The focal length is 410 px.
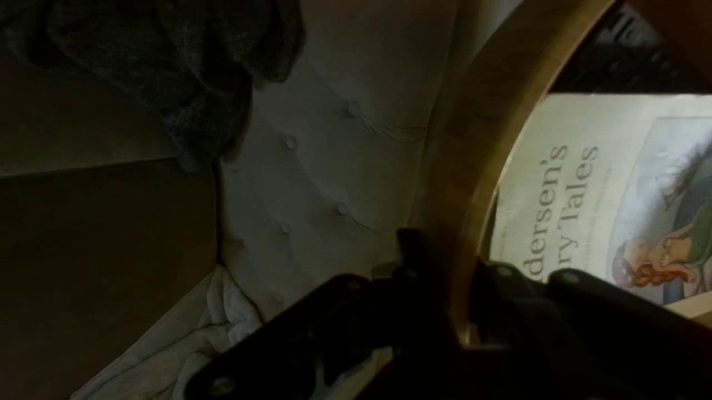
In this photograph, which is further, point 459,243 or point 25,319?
point 25,319

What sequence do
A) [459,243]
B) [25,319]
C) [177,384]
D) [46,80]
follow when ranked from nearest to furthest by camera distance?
[459,243] → [46,80] → [25,319] → [177,384]

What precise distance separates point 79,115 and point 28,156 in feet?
0.269

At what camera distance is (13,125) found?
0.512 m

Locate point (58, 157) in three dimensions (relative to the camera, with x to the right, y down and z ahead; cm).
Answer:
(-41.2, -6.3, 56.0)

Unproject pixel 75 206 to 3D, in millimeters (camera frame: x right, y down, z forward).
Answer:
(-414, 5, 598)

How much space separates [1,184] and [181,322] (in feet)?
1.219

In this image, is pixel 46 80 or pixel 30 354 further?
pixel 30 354

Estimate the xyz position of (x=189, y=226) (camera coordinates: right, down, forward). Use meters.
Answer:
(-0.301, 0.042, 0.727)

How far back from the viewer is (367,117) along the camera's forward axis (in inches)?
21.95

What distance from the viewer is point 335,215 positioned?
63.9 cm

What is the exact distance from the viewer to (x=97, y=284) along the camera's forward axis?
65.3cm

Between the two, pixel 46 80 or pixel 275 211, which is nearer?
pixel 46 80

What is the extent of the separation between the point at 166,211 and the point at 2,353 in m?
0.305

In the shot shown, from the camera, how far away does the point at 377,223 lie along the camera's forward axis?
0.611m

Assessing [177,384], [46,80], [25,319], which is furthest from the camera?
[177,384]

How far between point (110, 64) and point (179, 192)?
258 mm

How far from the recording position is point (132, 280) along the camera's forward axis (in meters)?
0.687

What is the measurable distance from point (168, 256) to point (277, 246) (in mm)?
190

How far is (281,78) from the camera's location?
1.950ft

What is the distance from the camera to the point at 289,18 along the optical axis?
0.549m

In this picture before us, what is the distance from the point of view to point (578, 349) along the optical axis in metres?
0.085

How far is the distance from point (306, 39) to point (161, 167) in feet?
1.018
